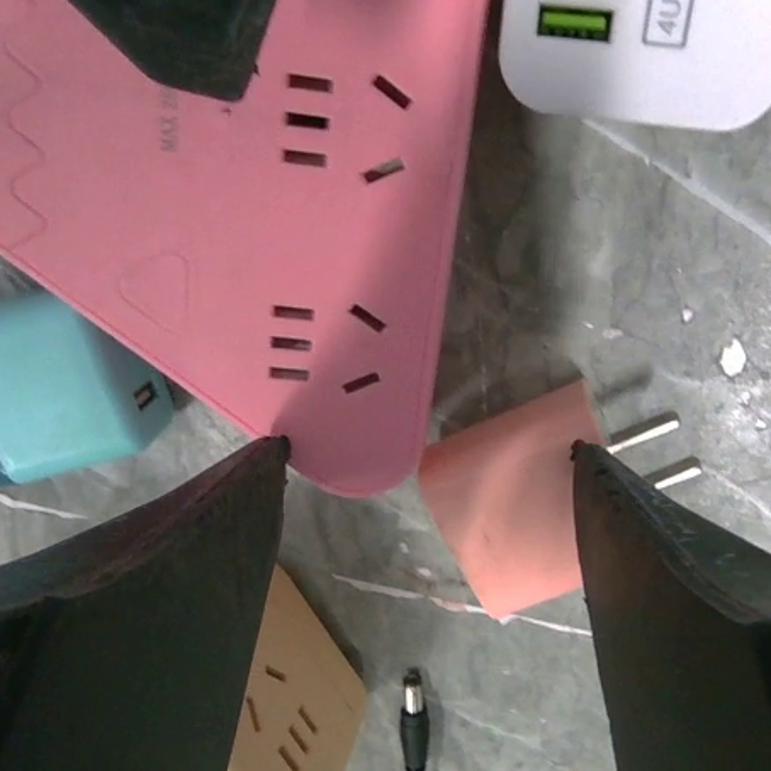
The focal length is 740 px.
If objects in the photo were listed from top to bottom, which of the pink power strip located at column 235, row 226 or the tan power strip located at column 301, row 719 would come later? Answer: the tan power strip
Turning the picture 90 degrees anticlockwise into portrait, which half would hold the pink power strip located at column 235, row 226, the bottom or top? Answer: bottom
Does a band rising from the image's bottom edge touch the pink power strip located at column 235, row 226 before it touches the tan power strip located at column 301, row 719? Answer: no
